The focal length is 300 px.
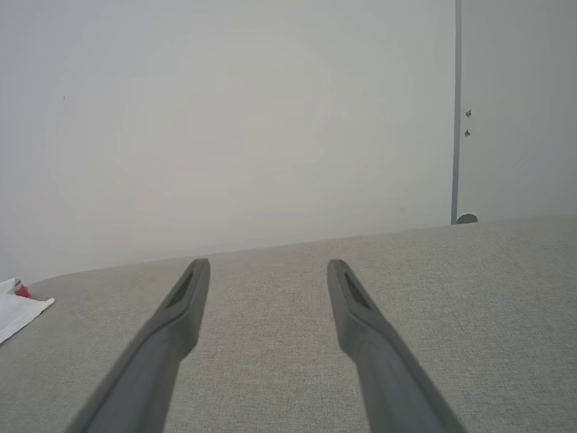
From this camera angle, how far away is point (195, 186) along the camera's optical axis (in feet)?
2.13

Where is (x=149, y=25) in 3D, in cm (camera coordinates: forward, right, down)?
(53.0, -25.9, -35.9)

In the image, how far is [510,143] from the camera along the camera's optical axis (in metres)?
0.59

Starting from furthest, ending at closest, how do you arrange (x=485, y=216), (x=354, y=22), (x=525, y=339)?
(x=485, y=216)
(x=354, y=22)
(x=525, y=339)

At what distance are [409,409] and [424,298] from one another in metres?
0.28

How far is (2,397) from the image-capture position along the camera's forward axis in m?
0.29

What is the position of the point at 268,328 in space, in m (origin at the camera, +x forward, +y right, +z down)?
(0.312, -0.021, 0.118)

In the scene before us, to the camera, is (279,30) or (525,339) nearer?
(525,339)

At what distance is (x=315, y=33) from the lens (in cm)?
52.6

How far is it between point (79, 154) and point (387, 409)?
0.78 metres

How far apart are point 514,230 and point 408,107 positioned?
27.8cm

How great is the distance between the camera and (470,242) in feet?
1.33

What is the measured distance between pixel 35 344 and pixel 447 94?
2.514ft

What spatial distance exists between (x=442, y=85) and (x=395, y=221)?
0.28 m

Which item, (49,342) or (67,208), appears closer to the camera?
(49,342)

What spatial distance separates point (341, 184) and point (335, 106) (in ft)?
0.51

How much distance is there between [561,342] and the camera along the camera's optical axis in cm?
24.9

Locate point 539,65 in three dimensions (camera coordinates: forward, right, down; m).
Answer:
(0.542, 0.447, -0.268)

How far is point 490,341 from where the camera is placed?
0.26 m

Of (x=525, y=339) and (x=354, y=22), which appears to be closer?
(x=525, y=339)

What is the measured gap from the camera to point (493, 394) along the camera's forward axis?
0.22 m

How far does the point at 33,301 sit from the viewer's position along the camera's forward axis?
448 mm

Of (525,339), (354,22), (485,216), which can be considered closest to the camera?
(525,339)
